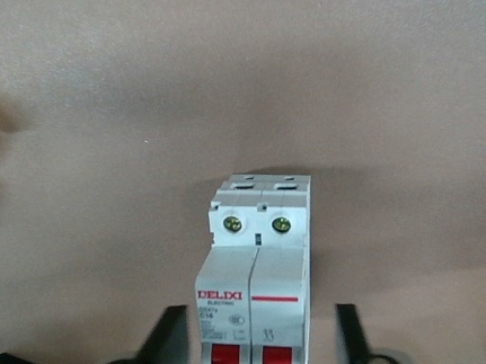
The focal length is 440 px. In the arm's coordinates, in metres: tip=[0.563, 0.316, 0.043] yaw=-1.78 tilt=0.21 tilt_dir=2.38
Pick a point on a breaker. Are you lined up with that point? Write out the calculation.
Breaker: at (253, 282)
Where the gripper would land: (260, 325)
Error right in the picture ~ 0.000 m
Error up in the picture ~ 0.027 m
Picture right, in the arm's axes = (cos(yaw), sin(yaw)) = (cos(-1.78), sin(-1.78)) = (-0.208, -0.978)
Picture up, in the arm's axes = (-sin(yaw), cos(yaw)) = (0.978, -0.208)
Move = error right * picture right + error up * picture up = 0.000 * (-0.208, -0.978) + 0.027 * (0.978, -0.208) = (0.026, -0.006) m
Target = tip + move = (0.563, 0.316) + (0.026, -0.006) = (0.589, 0.310) m
Length of the move = sqrt(0.026**2 + (-0.006)**2) = 0.027 m
Lined up (within 0.02 m)? 0.027 >= 0.02, so no
